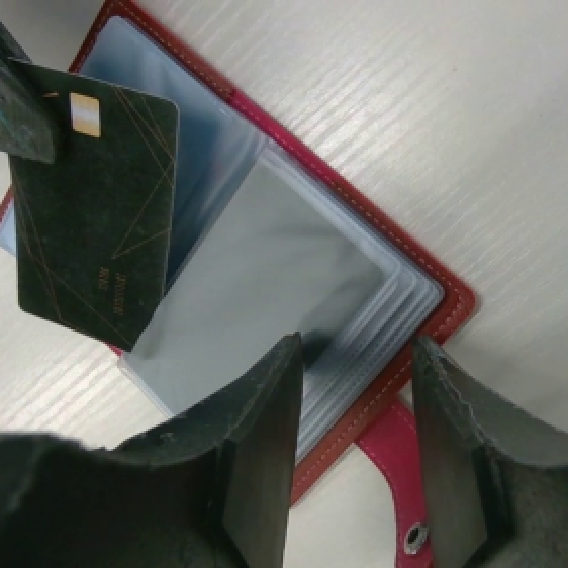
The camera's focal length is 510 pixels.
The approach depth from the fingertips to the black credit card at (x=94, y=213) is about 1.4 inches.
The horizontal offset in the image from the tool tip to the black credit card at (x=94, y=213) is 3.2 inches to the left.
